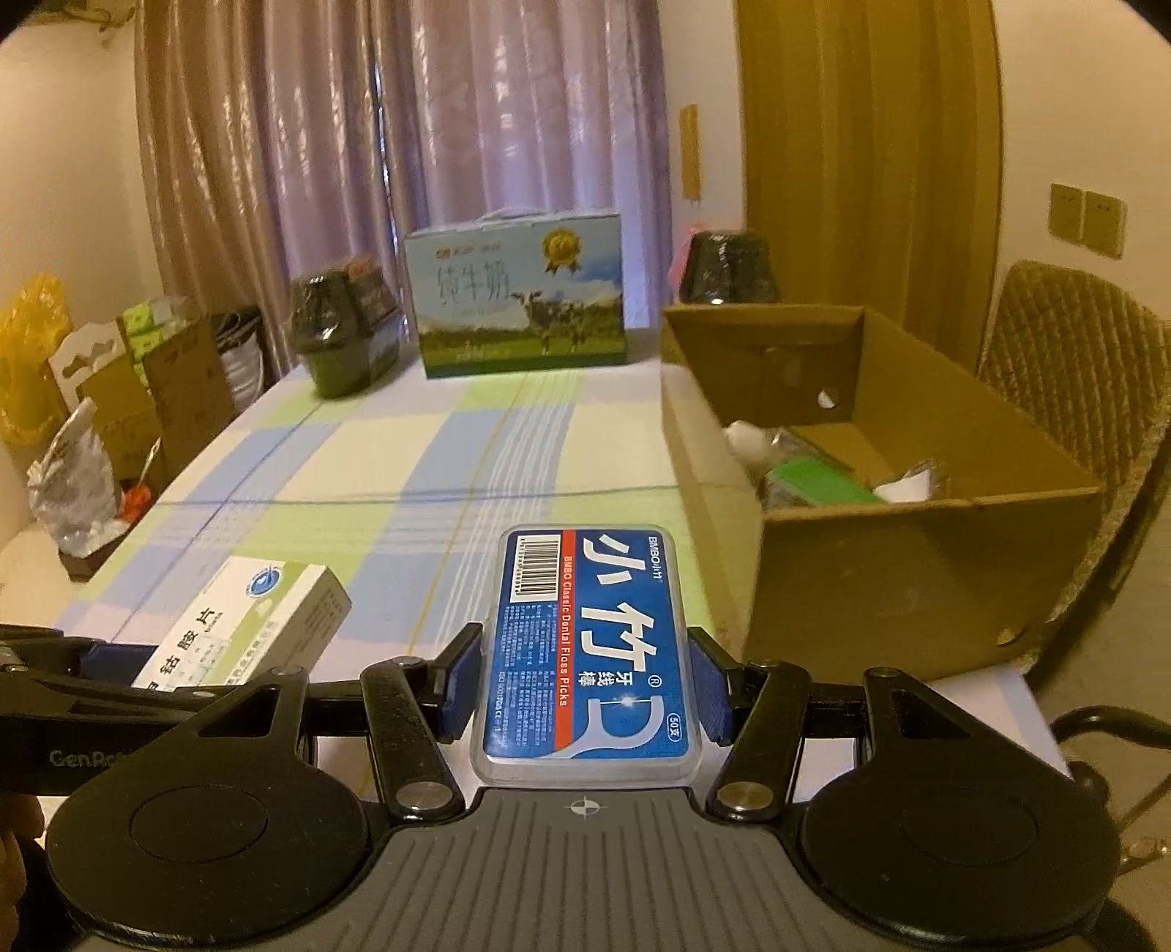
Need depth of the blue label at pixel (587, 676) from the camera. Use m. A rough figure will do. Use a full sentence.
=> The blue label at pixel (587, 676) appears at a camera distance of 0.12 m.
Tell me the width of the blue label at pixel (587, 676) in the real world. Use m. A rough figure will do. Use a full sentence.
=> A grasp on the blue label at pixel (587, 676) requires a jaw opening of about 0.04 m.
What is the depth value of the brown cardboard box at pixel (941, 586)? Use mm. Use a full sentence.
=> From the viewpoint of this photo, the brown cardboard box at pixel (941, 586) is 217 mm away.
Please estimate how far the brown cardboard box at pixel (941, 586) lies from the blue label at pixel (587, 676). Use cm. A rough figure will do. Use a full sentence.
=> The Euclidean distance from the brown cardboard box at pixel (941, 586) to the blue label at pixel (587, 676) measures 20 cm.
